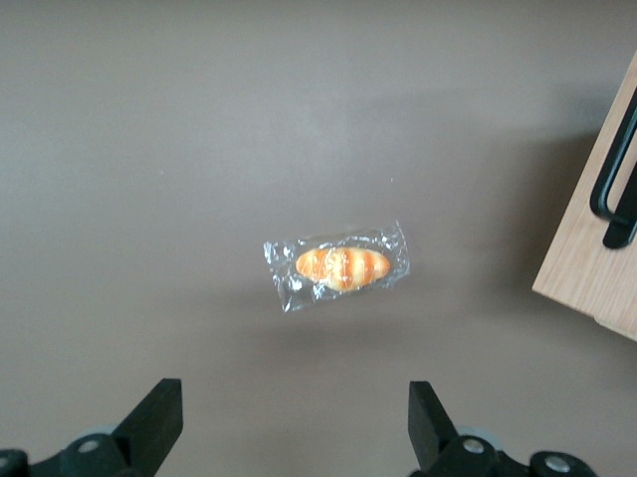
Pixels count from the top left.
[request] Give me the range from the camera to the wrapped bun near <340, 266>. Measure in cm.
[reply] ~55.3 cm
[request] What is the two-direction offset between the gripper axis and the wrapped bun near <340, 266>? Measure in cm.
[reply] right 4.2 cm and down 4.5 cm
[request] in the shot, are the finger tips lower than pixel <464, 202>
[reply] yes
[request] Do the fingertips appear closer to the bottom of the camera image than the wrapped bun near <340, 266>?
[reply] yes
